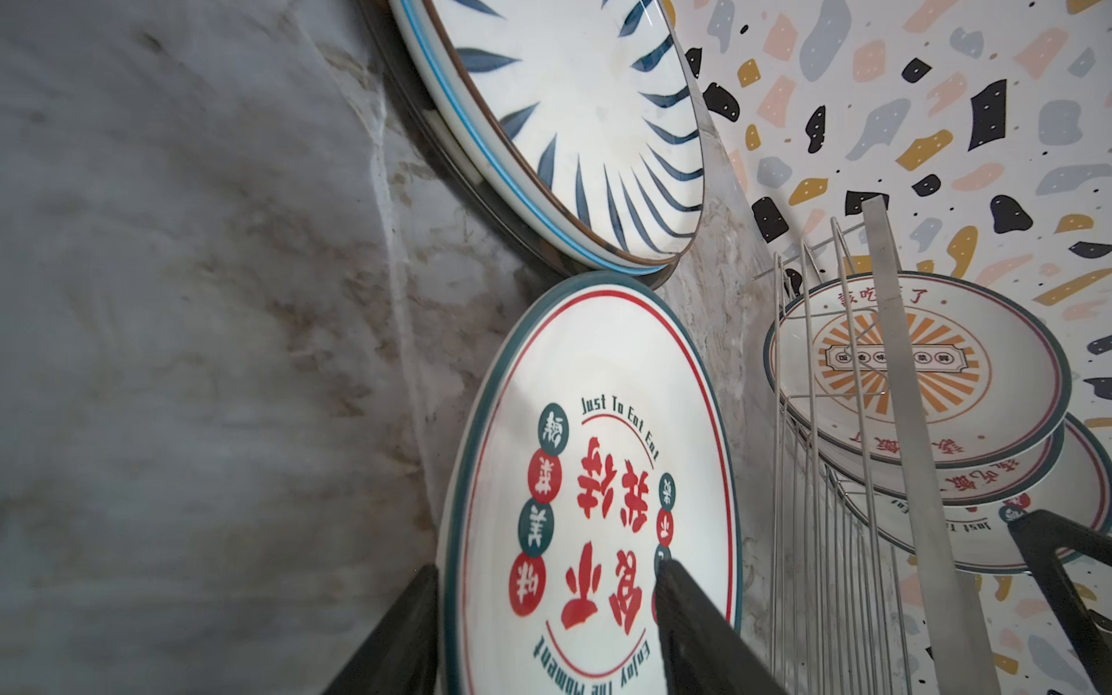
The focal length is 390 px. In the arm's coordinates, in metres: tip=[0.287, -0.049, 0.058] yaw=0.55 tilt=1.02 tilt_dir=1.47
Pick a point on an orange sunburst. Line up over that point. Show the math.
Orange sunburst: pixel (941, 390)
Going straight down, the gripper lands at: (486, 576)
Offset right in the picture ~ 0.339 m
Offset up in the picture ~ 0.086 m
Picture right, in the arm's axes = (cos(yaw), sin(yaw)) = (cos(0.55), sin(0.55)) = (0.853, 0.523)
Picture up, in the arm's axes = (-sin(yaw), cos(yaw)) = (-0.523, 0.853)
Move = offset right * picture right + offset up * picture up = 0.339 * (0.853, 0.523) + 0.086 * (-0.523, 0.853) = (0.244, 0.251) m
Goal = tip + move = (0.287, -0.049) + (0.244, 0.251) = (0.531, 0.202) m
Length of the move = sqrt(0.244**2 + 0.251**2) = 0.350 m
Lined up to begin with (within 0.02 m)? 0.350 >= 0.02, so no
